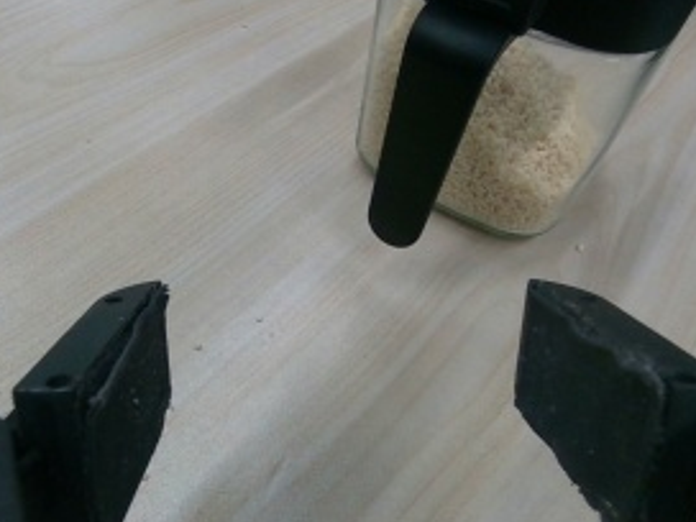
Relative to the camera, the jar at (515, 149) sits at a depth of 15 cm.
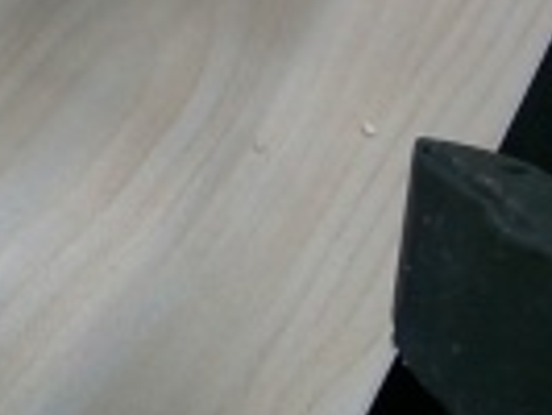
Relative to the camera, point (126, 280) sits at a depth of 14 cm.
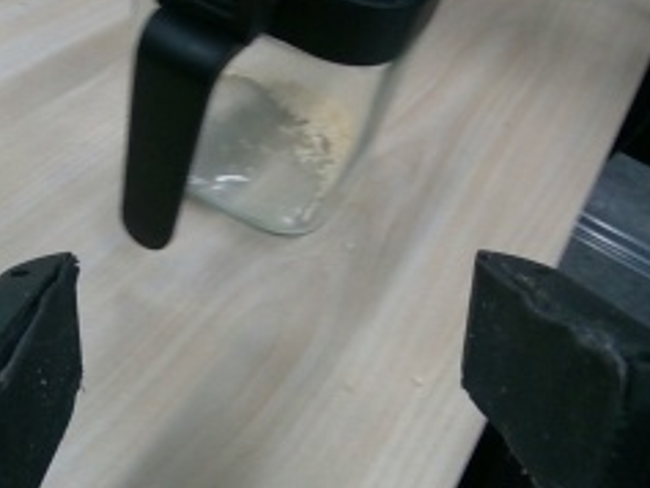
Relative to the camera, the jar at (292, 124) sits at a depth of 21 cm.
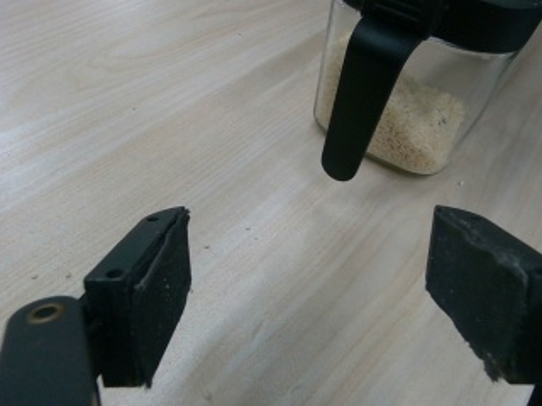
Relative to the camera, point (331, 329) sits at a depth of 13 cm.
